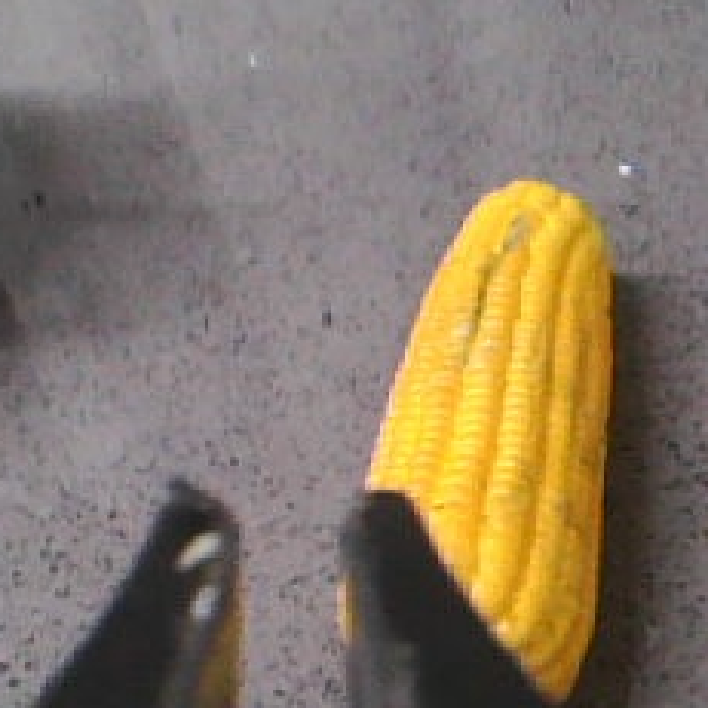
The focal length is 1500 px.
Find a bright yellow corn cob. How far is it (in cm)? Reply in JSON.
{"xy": [494, 433], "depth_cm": 30.1}
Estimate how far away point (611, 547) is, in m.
0.334
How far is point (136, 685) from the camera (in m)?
0.089
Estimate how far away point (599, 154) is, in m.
0.472
